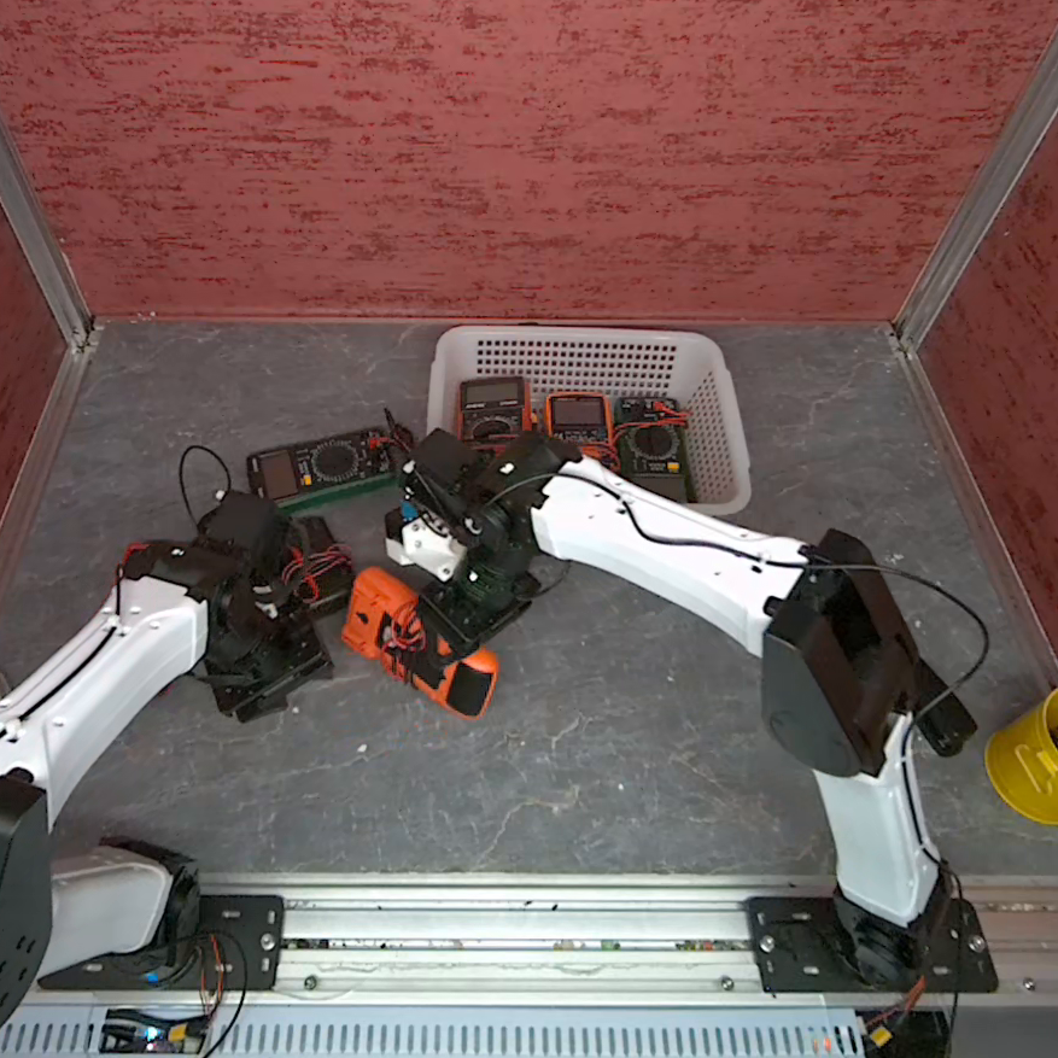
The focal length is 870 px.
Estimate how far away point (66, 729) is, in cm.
47.3
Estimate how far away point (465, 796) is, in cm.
83.8
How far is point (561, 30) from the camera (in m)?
0.94
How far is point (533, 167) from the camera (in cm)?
106.6
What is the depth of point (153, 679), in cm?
56.0
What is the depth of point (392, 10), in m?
0.91
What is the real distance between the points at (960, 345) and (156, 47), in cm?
106.8
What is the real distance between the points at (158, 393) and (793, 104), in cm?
86.4
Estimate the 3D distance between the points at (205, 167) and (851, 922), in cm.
100.9
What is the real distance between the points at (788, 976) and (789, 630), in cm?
44.1
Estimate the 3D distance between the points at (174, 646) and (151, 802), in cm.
35.3
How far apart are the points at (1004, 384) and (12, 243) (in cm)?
125.5
